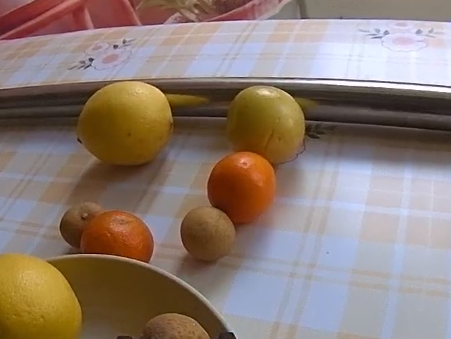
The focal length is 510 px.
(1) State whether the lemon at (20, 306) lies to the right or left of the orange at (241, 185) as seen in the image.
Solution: Left.
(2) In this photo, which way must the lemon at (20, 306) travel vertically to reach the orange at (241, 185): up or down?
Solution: Up.
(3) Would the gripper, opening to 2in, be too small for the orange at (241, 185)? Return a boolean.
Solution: False
